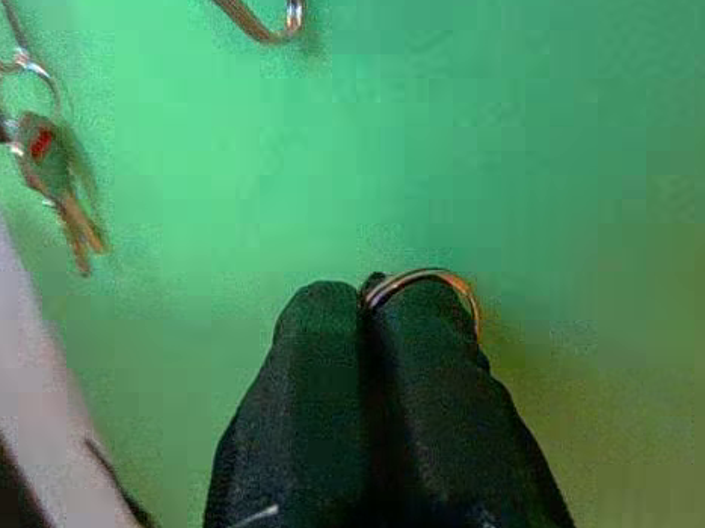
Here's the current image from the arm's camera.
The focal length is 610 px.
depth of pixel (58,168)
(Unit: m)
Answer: 0.162 m.
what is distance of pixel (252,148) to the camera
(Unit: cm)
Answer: 11.6 cm.
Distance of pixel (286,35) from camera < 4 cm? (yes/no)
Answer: No.
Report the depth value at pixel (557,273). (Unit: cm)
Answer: 8.7 cm.
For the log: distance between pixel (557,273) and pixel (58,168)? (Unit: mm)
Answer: 135 mm.
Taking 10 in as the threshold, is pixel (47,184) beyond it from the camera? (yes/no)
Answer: No.
